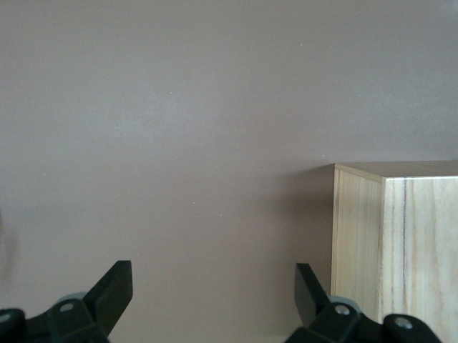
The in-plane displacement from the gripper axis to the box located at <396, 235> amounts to 25.2cm right and 4.8cm down.
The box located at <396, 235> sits 40.3cm from the camera.
